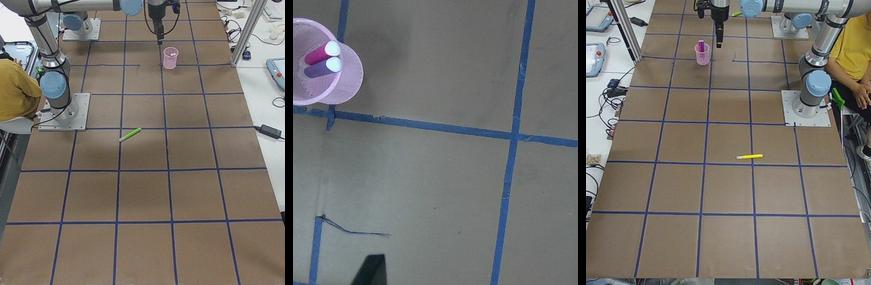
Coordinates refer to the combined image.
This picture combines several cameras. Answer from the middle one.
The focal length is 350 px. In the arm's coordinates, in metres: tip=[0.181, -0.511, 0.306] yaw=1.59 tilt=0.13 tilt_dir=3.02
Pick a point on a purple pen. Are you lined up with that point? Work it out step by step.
Purple pen: pixel (317, 70)
Going straight down, the gripper lands at: (470, 181)
Offset right in the picture ≈ -0.162 m
Offset up in the picture ≈ 0.134 m
Picture right, in the arm's axes = (cos(yaw), sin(yaw)) = (cos(1.59), sin(1.59)) = (-0.019, 1.000)
Picture up, in the arm's axes = (-sin(yaw), cos(yaw)) = (-1.000, -0.019)
Move = offset right * picture right + offset up * picture up = -0.162 * (-0.019, 1.000) + 0.134 * (-1.000, -0.019) = (-0.131, -0.165) m
Goal = tip + move = (0.181, -0.511) + (-0.131, -0.165) = (0.050, -0.676) m
Distance to move = sqrt((-0.131)^2 + (-0.165)^2) = 0.211 m
Lined up (within 0.02 m)? 0.211 >= 0.02, so no
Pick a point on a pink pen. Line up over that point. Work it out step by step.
Pink pen: pixel (318, 53)
Going straight down, the gripper lands at: (470, 181)
Offset right in the picture ≈ -0.158 m
Offset up in the picture ≈ 0.151 m
Picture right, in the arm's axes = (cos(yaw), sin(yaw)) = (cos(1.59), sin(1.59)) = (-0.019, 1.000)
Picture up, in the arm's axes = (-sin(yaw), cos(yaw)) = (-1.000, -0.019)
Move = offset right * picture right + offset up * picture up = -0.158 * (-0.019, 1.000) + 0.151 * (-1.000, -0.019) = (-0.148, -0.161) m
Goal = tip + move = (0.181, -0.511) + (-0.148, -0.161) = (0.033, -0.672) m
Distance to move = sqrt((-0.148)^2 + (-0.161)^2) = 0.219 m
Lined up before moving (within 0.02 m)? 0.219 >= 0.02, so no
